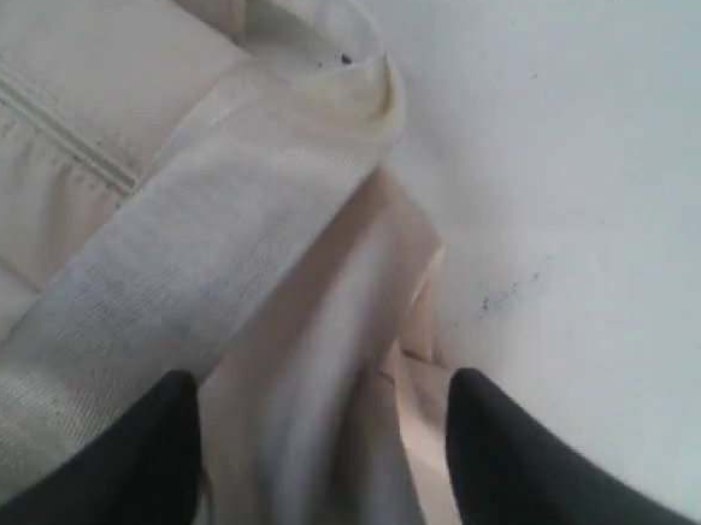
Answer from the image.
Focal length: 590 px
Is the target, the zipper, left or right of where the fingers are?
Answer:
Left.
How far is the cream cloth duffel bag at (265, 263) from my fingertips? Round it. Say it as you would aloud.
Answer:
Three centimetres.
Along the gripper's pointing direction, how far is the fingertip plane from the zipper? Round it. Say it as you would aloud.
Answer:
Six centimetres.
